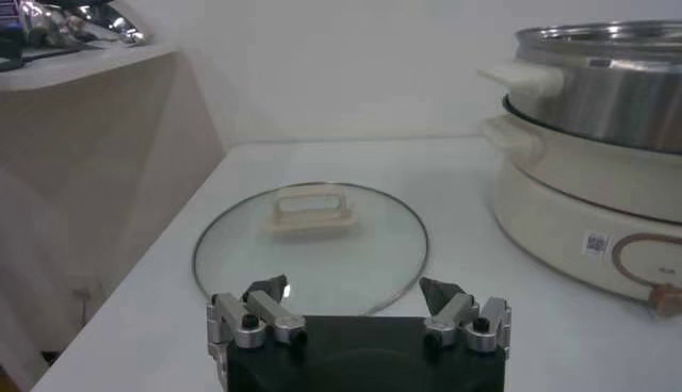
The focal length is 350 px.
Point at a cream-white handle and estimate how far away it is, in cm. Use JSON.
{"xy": [531, 79], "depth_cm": 30.3}
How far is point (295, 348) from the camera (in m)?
0.138
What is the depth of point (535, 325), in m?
0.314
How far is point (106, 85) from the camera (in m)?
0.684
